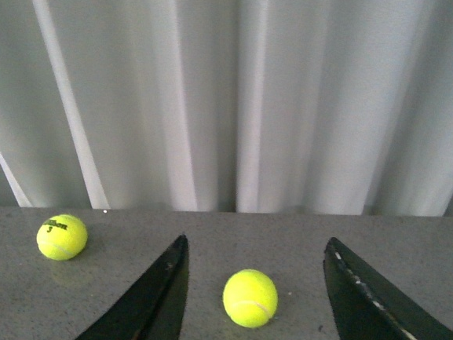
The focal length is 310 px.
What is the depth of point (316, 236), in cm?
53.8
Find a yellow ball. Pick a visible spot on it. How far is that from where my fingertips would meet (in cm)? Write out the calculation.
Where the fingertips would meet: at (250, 245), depth ≈ 10.0 cm
Yellow ball: at (249, 297), depth ≈ 36.0 cm
Forward = object depth − fingertip depth = 36.0 − 10.0 = 26.0 cm
Right of the fingertips ≈ 1.9 cm
Down from the fingertips ≈ 12.0 cm
Distance = √(forward² + right² + down²) = √(26.0² + 1.9² + 12.0²) = 28.7 cm
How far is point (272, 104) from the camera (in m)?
0.468
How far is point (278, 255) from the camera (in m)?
0.496
